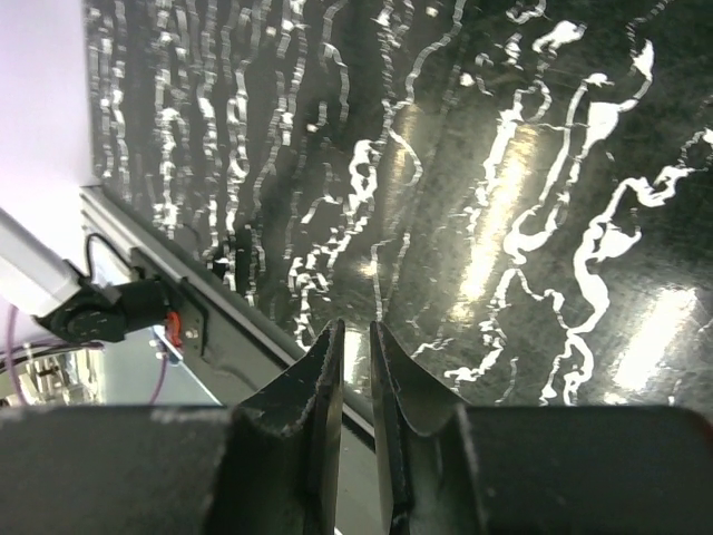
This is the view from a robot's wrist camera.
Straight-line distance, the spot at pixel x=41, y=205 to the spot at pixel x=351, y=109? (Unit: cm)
They're about 64.2 cm apart.
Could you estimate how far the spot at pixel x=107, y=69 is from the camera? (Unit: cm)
It's about 57.2 cm away.
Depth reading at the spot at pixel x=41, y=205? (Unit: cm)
It's roughly 70.3 cm from the lens.
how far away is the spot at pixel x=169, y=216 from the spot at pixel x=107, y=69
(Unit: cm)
~22.5 cm
